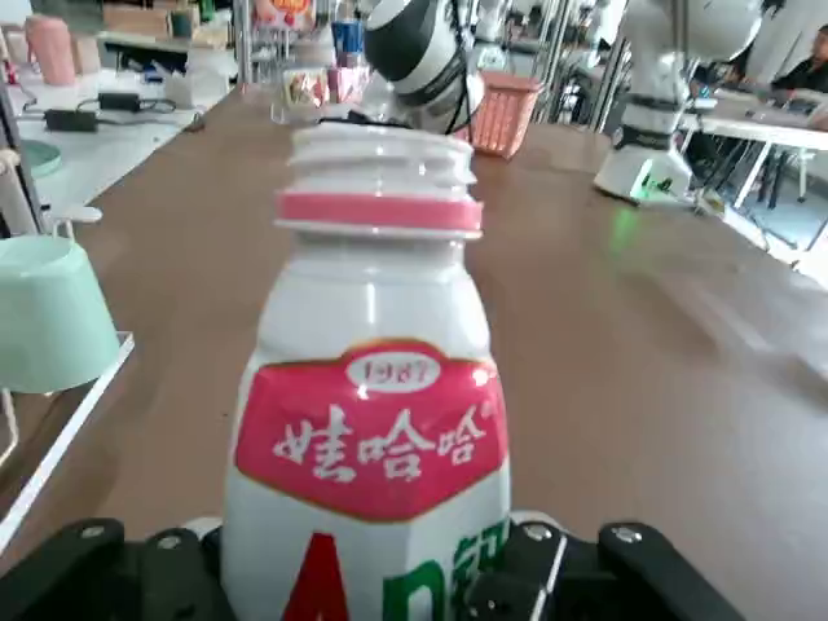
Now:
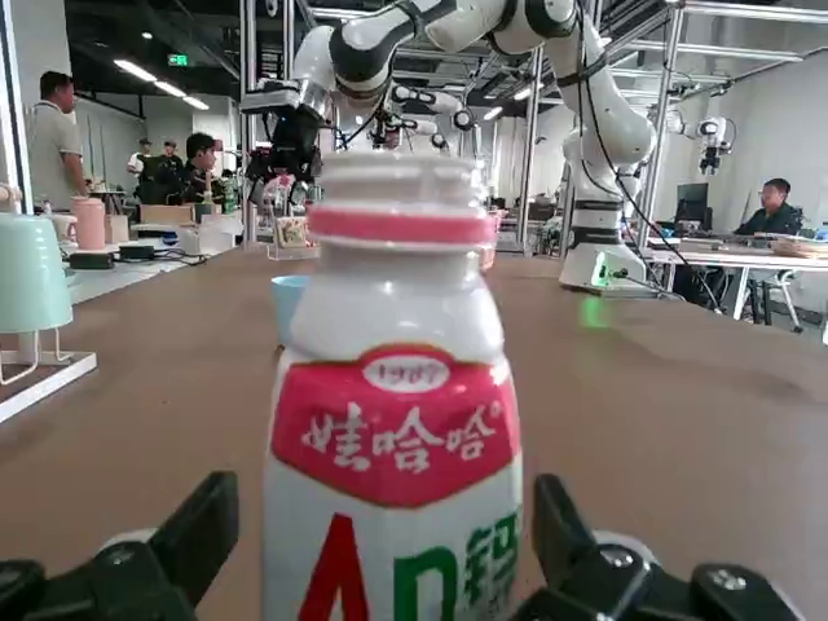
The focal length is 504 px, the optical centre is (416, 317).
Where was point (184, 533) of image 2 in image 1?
on the gripper
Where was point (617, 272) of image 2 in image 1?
[661, 183]
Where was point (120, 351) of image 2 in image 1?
[152, 314]
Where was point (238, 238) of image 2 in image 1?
[232, 81]
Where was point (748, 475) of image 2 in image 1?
[798, 541]
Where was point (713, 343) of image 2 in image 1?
[755, 307]
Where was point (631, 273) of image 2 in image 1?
[676, 185]
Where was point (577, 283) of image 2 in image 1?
[615, 190]
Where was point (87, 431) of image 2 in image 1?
[155, 468]
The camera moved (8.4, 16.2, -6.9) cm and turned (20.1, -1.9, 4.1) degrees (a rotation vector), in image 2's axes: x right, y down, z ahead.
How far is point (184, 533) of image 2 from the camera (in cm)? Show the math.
Match in image 1: it moves with the camera, so can't triangulate
Depth: about 10.8 cm
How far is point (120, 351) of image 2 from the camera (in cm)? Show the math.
Match in image 1: (152, 314)
Lens distortion: small
Without the rotation = (152, 314) rotated by (-20.1, 1.9, -4.1) degrees = (163, 516)
Parallax in y = 516 - 351 = 165 px
Pixels from centre = 516 - 317 = 199 px
Depth = (focal length * move down - pixels from centre * move ahead) / parallax = (504 * 16.2 - 199 * (-6.9)) / 165 = (8164.8 - (-1373.1)) / 165 = 9537.9 / 165 = 57.8 cm
